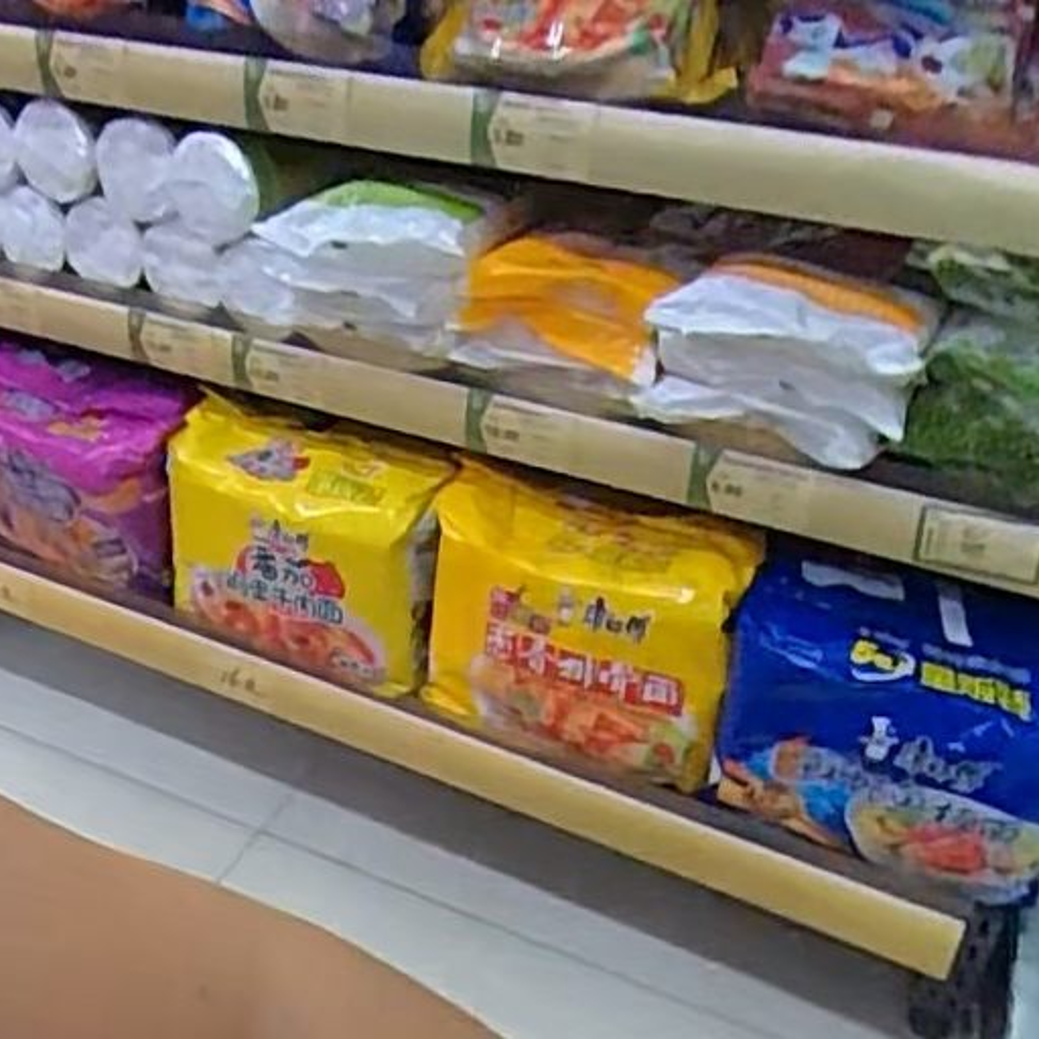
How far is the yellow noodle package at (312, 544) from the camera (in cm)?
83.7
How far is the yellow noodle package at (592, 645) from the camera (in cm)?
76.9
